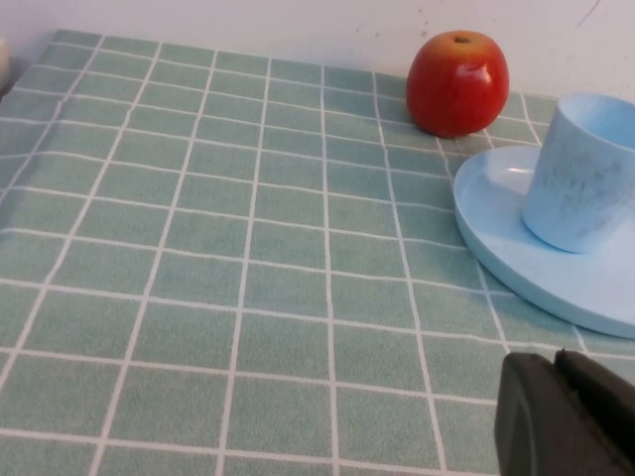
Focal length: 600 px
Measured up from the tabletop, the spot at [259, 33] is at 2.1 cm.
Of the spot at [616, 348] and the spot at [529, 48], the spot at [529, 48] is higher.
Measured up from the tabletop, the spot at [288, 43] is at 1.6 cm.
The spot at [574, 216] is 3.1 cm above the tabletop.
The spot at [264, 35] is 1.9 cm above the tabletop.
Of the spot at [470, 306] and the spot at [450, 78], the spot at [470, 306] is lower.
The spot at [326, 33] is 3.0 cm above the tabletop.
